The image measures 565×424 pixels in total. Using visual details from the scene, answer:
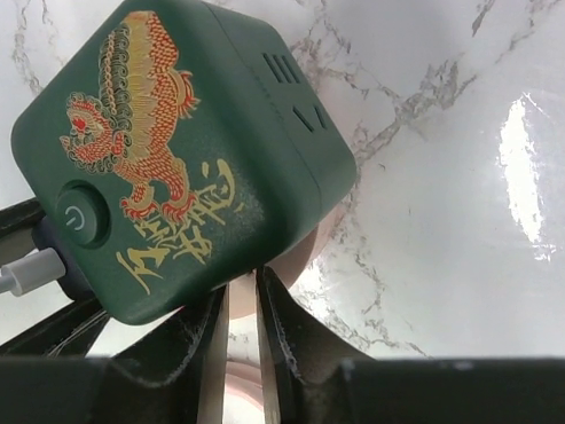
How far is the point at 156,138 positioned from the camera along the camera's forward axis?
0.083m

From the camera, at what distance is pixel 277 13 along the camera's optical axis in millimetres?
156

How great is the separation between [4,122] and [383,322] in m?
0.202

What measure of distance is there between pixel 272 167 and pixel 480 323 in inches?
4.69

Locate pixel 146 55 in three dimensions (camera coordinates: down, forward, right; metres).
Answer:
(-0.029, 0.080, -0.025)

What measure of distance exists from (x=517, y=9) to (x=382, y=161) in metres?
0.058

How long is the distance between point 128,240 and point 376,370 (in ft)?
0.229

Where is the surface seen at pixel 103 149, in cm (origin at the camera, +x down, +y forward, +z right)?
(-1.3, 8.8, -3.6)

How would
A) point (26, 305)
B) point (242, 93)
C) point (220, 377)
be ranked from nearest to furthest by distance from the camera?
point (242, 93) < point (220, 377) < point (26, 305)

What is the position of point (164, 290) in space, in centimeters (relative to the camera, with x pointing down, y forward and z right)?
(1.7, 9.2, -2.5)

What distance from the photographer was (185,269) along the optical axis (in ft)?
0.292

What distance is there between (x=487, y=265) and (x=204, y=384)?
11.9cm

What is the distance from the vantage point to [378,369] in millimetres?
34

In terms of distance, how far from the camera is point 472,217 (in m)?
0.154

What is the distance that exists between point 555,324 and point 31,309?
25.3 centimetres

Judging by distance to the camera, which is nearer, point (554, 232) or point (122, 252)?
point (122, 252)

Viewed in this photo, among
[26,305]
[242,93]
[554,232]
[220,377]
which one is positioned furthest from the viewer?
[26,305]

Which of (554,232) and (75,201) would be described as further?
(554,232)

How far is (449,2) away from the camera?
0.139 metres

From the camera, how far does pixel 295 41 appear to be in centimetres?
15.6

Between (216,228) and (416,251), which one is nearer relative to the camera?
(216,228)

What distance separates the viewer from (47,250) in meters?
0.134

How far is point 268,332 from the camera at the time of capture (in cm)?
9.2
